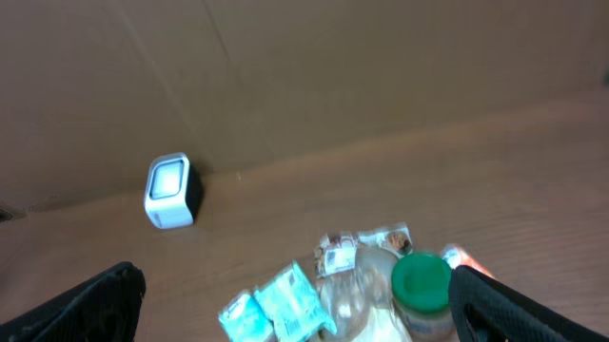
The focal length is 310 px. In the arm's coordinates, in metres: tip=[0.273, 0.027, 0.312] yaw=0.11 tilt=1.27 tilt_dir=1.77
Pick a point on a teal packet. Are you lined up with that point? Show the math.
Teal packet: pixel (288, 299)
Going straight down, the gripper lands: below the picture
Gap right in the picture ≈ -0.103 m
Gap up in the picture ≈ 0.141 m
Picture right, in the arm's axes = (cos(yaw), sin(yaw)) = (cos(0.11), sin(0.11)) = (0.994, 0.110)
Picture up, in the arm's axes = (-sin(yaw), cos(yaw)) = (-0.110, 0.994)
Move = gap right · picture right + gap up · picture up = -0.103 · (0.994, 0.110) + 0.141 · (-0.110, 0.994) = (-0.118, 0.129) m
Target = tip + move = (0.273, 0.027) + (-0.118, 0.129) = (0.155, 0.156) m
Distance to move = √((-0.118)² + 0.129²) = 0.175 m
Lined up (within 0.02 m)? 0.175 ≥ 0.02, so no
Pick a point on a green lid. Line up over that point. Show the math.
Green lid: pixel (422, 271)
Going straight down, the gripper lands: below the picture
Gap right in the picture ≈ 0.065 m
Gap up in the picture ≈ 0.125 m
Picture right, in the arm's axes = (cos(yaw), sin(yaw)) = (cos(0.11), sin(0.11)) = (0.994, 0.110)
Picture up, in the arm's axes = (-sin(yaw), cos(yaw)) = (-0.110, 0.994)
Move = gap right · picture right + gap up · picture up = 0.065 · (0.994, 0.110) + 0.125 · (-0.110, 0.994) = (0.051, 0.131) m
Target = tip + move = (0.273, 0.027) + (0.051, 0.131) = (0.324, 0.158) m
Distance to move = √(0.051² + 0.131²) = 0.141 m
Lined up already (within 0.02 m)? 0.141 ≥ 0.02, so no
